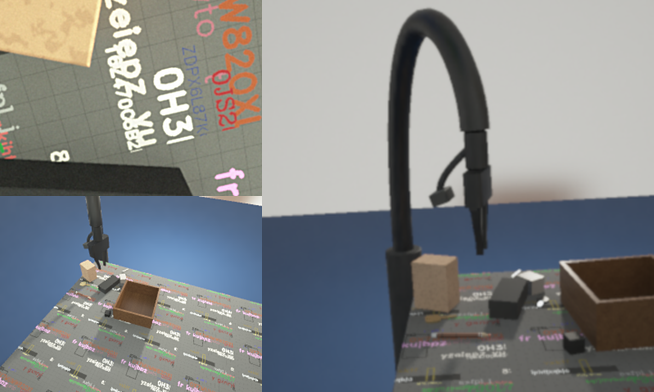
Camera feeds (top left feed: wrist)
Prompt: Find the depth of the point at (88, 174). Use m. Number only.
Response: 0.188

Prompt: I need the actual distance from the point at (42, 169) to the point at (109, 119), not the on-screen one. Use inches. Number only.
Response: 1.7

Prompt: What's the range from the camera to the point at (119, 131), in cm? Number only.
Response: 19.9

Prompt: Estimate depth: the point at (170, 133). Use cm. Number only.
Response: 20.2

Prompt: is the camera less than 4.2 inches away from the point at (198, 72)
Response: nope

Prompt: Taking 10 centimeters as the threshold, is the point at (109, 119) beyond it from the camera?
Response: yep

